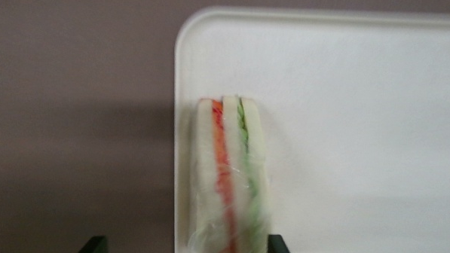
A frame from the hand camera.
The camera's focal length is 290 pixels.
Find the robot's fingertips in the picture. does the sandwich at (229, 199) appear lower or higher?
higher
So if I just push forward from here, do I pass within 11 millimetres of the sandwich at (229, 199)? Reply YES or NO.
NO
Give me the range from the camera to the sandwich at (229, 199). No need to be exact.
168 millimetres
